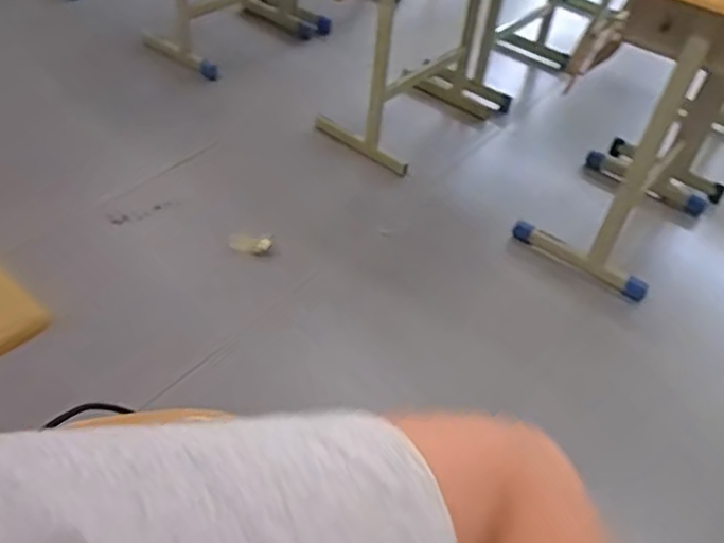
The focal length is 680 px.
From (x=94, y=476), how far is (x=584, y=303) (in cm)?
181.6

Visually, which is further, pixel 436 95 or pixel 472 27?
pixel 436 95

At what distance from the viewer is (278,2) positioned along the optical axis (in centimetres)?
264.3

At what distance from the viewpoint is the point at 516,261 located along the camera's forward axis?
1.924m

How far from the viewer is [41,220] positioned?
1.758 m

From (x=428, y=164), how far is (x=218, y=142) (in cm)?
79.1

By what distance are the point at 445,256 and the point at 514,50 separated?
1.084 m

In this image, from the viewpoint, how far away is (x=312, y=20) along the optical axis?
2648mm

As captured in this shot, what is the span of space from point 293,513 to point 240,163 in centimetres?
174.3

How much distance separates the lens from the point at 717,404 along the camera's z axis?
2.198 meters

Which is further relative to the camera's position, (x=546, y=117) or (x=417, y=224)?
(x=546, y=117)

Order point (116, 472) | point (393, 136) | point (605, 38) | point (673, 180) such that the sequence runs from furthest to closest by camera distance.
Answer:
point (393, 136)
point (673, 180)
point (605, 38)
point (116, 472)

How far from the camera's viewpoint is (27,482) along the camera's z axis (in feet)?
0.534

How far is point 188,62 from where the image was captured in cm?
235.2

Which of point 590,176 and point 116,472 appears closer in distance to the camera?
point 116,472

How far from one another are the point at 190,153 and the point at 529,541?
1.891 m

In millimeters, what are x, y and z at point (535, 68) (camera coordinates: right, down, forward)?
(688, -804, 2676)

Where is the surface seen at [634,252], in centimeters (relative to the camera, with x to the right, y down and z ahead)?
(81.3, -5.6, 201.7)

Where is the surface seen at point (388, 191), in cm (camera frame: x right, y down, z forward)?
(7.6, -22.9, 193.1)

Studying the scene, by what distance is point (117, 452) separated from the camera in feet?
0.611

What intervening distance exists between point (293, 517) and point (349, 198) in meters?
1.624

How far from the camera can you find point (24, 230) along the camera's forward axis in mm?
1722

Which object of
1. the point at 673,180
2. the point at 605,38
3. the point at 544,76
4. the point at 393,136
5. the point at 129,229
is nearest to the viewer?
the point at 605,38
